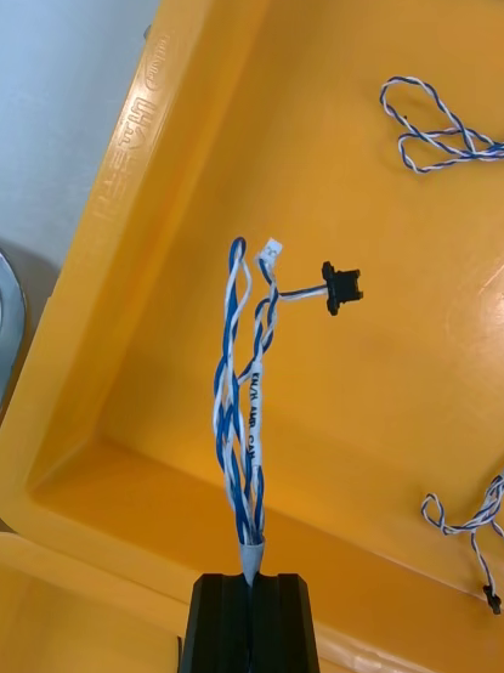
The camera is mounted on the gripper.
At what distance from the camera does pixel (152, 233) appear?
Answer: approx. 8.2 inches
What's the camera depth reading for pixel (51, 566)?
Answer: approx. 7.4 inches
Pixel (491, 199) closer than 20 inches to the lens?
Answer: yep
Answer this for the image: pixel (197, 490) closer to the camera than pixel (73, 492)?
Answer: nope
At what distance from the camera does pixel (403, 447) appear?
Answer: approx. 9.5 inches
How far away from the viewer does pixel (355, 40) sit?
Answer: approx. 8.4 inches
